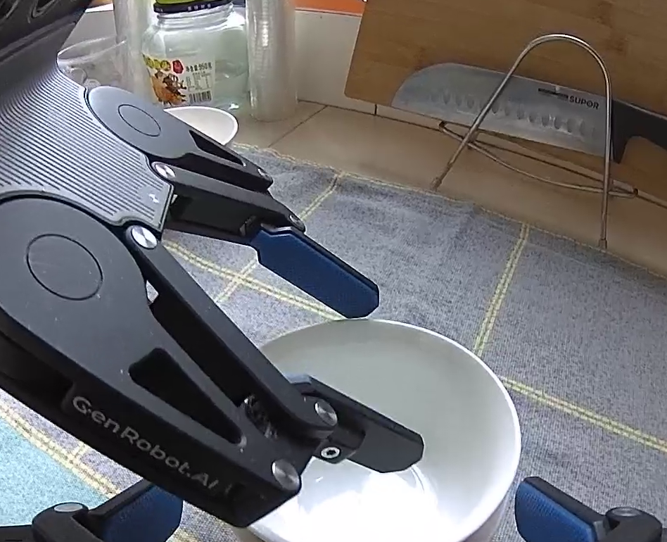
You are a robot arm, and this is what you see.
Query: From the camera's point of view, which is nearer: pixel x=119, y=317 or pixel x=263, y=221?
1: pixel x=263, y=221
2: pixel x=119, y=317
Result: 2
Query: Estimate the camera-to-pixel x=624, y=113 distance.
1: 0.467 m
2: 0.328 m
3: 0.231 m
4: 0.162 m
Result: 2
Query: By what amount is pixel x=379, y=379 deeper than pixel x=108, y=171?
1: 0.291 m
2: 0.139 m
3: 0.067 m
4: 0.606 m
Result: 3
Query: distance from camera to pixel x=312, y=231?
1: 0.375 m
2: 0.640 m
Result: 1
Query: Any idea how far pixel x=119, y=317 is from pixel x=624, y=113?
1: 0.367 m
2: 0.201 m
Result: 1
